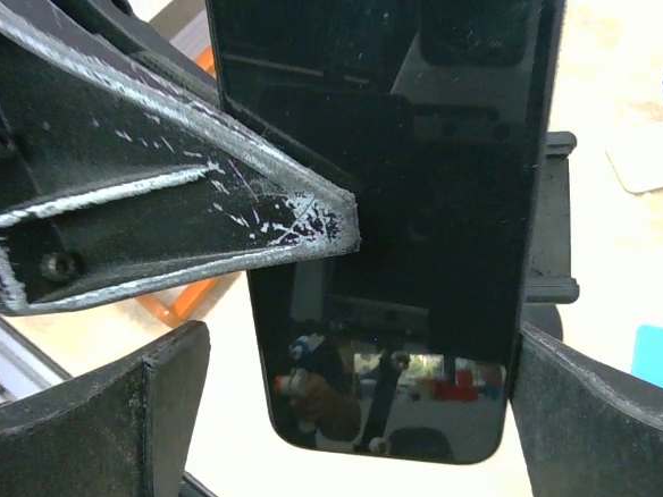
Q1. To tow the white stand near x=656, y=156 toward the nearer side edge of the picture, do you pull it right?
(A) yes
(B) no
A1. (A) yes

Q2. One statement says the white stand near x=656, y=156 is right of the image centre; another says it is left. Which should be accepted, the second or the first?
(A) the first
(B) the second
A2. (A) the first

